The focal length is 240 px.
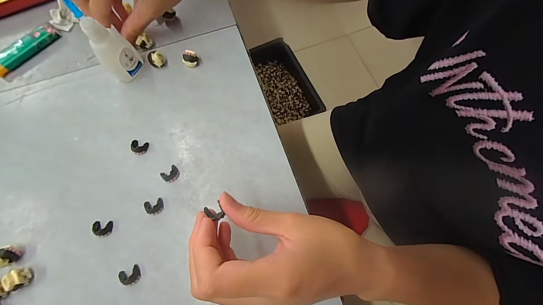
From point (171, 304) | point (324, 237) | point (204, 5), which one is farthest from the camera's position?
point (204, 5)

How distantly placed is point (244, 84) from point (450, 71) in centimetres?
19.9

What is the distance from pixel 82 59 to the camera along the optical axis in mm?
280

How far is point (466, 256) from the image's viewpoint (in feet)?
0.832

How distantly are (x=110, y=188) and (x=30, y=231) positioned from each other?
0.077 m

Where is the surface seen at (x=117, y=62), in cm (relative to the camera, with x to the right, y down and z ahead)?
(-15.6, -9.1, 24.5)

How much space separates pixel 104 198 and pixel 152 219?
0.169 feet

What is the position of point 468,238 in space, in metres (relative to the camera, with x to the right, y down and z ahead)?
(0.380, 0.166, 0.468)

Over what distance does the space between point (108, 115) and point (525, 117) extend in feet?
1.231

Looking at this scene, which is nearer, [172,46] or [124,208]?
[124,208]

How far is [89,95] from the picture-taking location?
0.869 ft

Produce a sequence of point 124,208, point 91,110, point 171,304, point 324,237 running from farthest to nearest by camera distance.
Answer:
point 91,110 > point 124,208 > point 171,304 > point 324,237

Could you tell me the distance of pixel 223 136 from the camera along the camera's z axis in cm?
24.7

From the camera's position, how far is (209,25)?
291mm

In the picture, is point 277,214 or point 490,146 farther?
point 490,146

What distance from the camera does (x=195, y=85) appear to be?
265mm

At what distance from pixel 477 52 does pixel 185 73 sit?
27.6 cm

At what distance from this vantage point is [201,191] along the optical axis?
23.0 cm

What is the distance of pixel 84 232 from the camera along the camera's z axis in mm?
221

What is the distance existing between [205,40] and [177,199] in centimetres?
18.4

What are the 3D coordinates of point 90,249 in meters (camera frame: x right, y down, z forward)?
(-0.161, 0.086, 0.216)

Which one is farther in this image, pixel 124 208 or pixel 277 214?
pixel 124 208

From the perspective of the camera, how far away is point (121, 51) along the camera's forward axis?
0.245 meters
